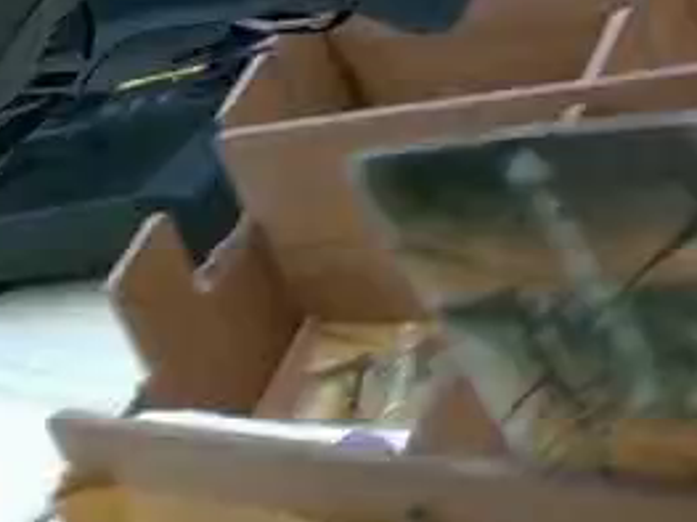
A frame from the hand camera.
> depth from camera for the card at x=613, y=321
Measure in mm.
Around 135 mm.
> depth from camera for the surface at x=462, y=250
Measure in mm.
Around 141 mm.
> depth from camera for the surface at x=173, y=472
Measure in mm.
Around 227 mm.
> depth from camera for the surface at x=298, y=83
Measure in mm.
Around 301 mm.
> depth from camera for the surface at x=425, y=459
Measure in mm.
Around 179 mm.
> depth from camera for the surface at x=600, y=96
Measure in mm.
Around 211 mm.
